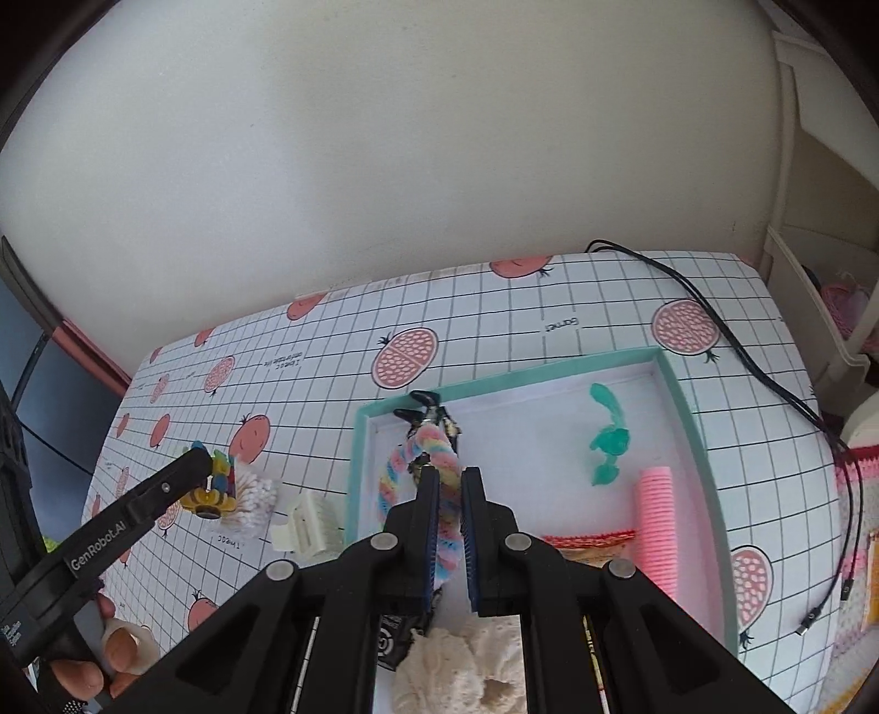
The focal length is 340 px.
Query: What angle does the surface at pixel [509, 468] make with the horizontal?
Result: 1 degree
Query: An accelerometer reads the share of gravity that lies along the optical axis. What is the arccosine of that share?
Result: 43 degrees
